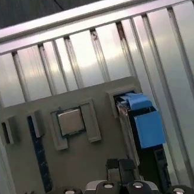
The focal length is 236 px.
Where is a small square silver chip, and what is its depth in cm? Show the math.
Pixel: (71, 122)
Edge pixels: (68, 110), (74, 133)
Span in pixels = √((74 − 68)² + (133 − 110)²) = 24 px
True span ≈ 3.3 cm
Distance = focal length × true span / span in pixels = 236 × 3.3 / 24 = 32.4 cm
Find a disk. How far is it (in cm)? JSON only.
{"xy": [143, 123], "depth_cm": 18.6}
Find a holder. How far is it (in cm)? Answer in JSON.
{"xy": [82, 162], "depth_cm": 33.2}
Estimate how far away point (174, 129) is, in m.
0.347
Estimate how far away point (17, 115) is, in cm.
33.2
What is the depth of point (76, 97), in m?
0.335
